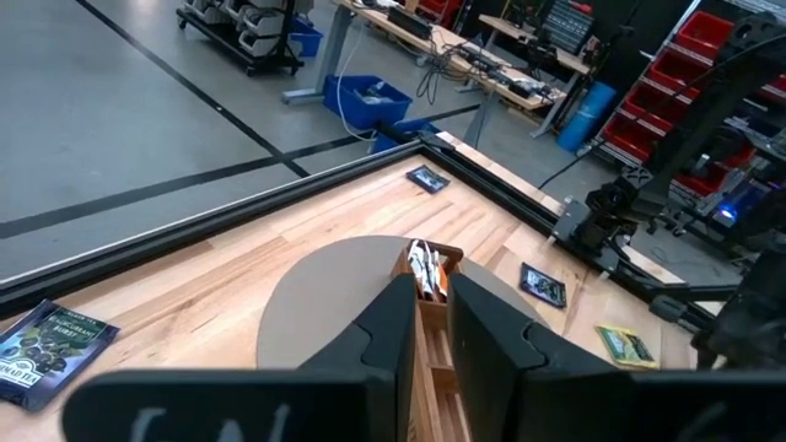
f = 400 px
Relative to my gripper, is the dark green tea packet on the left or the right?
Left
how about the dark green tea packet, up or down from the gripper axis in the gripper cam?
Down
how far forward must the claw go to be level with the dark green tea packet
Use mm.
Approx. 158 mm
